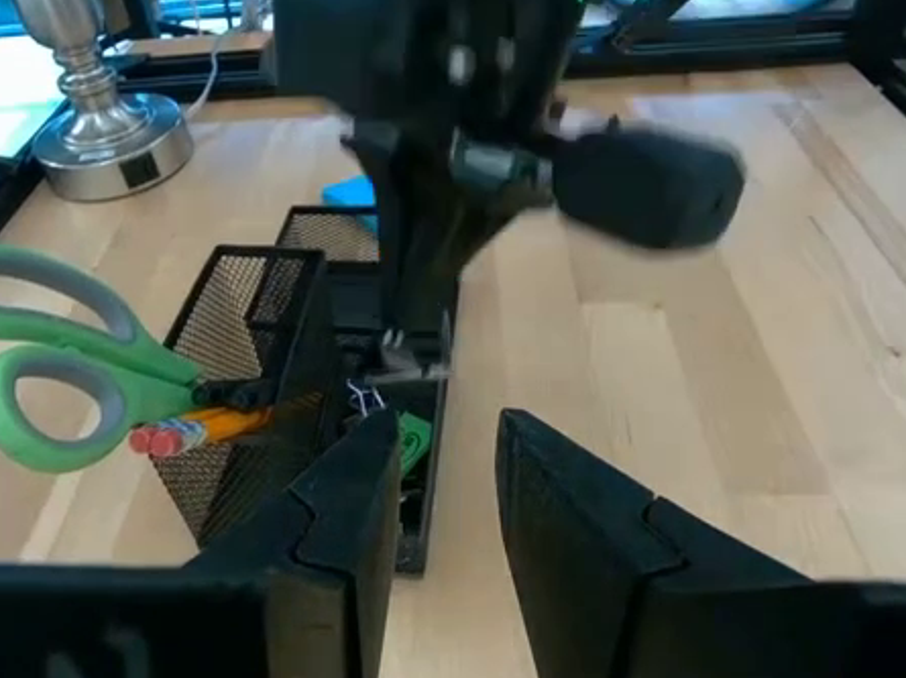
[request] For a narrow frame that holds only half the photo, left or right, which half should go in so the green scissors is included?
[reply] left
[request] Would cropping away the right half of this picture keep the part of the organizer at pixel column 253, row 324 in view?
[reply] yes
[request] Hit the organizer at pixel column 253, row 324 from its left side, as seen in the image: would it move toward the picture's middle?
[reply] yes
